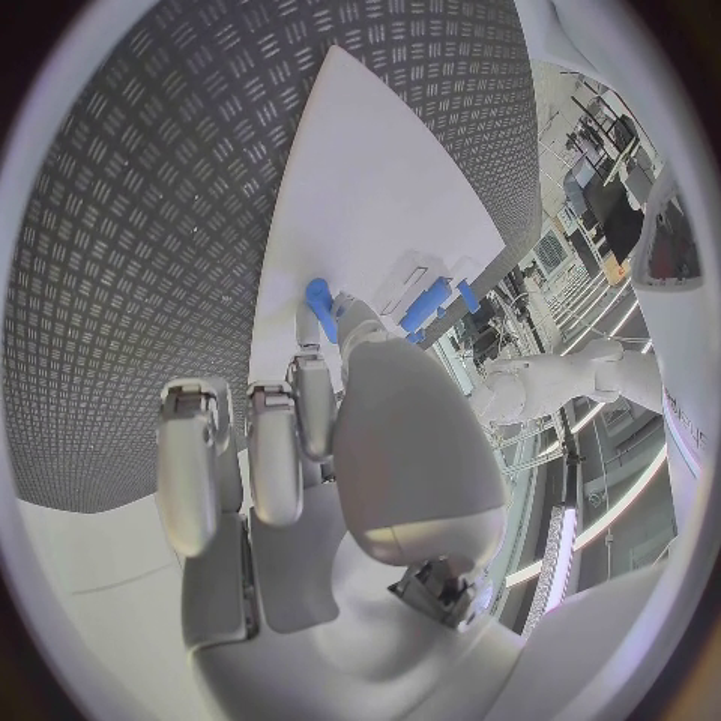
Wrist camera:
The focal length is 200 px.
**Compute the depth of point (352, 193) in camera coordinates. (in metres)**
0.09 m.

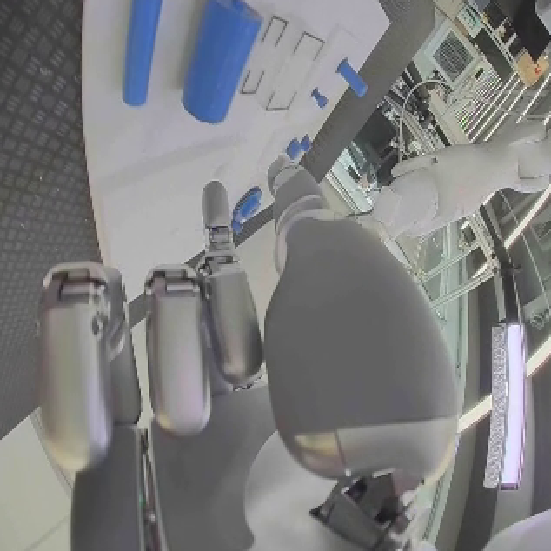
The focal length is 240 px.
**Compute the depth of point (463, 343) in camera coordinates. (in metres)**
1.76 m.

